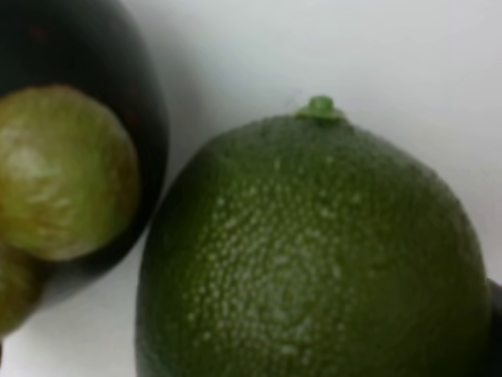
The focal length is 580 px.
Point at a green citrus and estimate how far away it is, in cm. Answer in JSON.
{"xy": [312, 245], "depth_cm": 7.7}
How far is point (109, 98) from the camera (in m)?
0.086
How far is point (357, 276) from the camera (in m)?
0.075
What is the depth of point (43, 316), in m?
0.146
